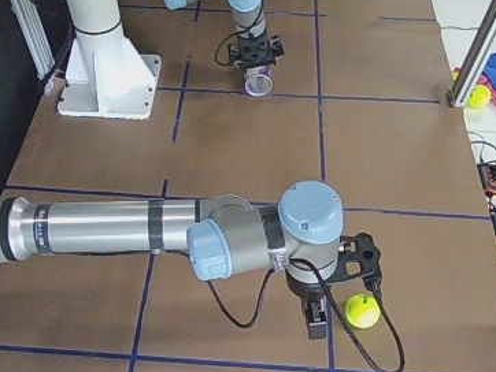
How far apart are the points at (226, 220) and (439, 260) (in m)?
0.722
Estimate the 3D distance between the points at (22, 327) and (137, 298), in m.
0.243
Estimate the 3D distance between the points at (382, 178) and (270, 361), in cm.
56.9
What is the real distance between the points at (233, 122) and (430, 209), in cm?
56.4
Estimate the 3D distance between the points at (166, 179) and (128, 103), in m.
0.292
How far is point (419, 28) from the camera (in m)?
1.645
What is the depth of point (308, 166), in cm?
130.8
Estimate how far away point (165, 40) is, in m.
1.617
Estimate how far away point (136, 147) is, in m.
1.350
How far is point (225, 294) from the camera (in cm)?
109.8
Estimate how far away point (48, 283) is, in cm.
111.8
